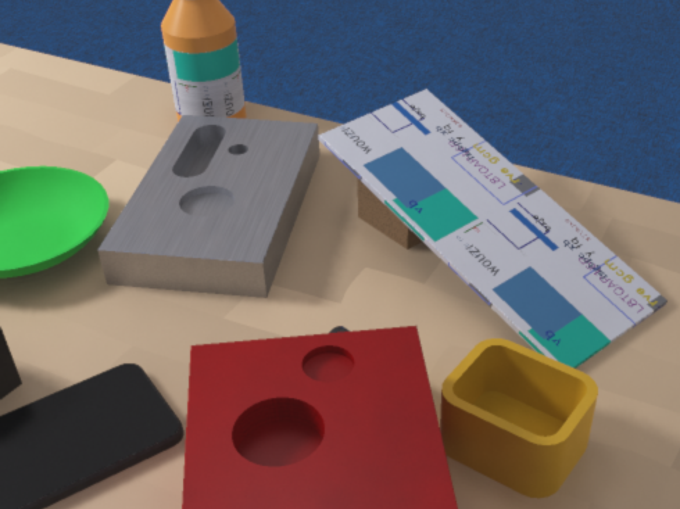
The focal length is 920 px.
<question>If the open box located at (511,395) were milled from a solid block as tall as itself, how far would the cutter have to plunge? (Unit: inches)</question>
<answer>1.4</answer>
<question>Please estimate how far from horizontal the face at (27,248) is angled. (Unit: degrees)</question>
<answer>0</answer>
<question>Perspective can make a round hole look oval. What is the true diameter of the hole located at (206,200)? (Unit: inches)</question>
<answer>1.5</answer>
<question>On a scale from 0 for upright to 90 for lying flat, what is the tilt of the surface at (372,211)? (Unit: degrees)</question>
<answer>0</answer>
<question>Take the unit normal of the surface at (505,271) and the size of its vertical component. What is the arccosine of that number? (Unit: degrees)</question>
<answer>15</answer>
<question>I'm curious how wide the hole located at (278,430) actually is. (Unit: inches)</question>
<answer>1.7</answer>
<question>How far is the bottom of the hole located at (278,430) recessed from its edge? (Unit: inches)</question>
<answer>0.6</answer>
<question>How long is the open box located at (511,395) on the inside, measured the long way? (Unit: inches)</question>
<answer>2.4</answer>
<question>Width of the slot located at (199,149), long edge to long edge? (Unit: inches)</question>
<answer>1.0</answer>
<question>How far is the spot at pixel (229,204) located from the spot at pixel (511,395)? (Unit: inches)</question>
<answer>10.0</answer>
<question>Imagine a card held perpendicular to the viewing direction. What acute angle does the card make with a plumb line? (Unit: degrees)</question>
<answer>37</answer>
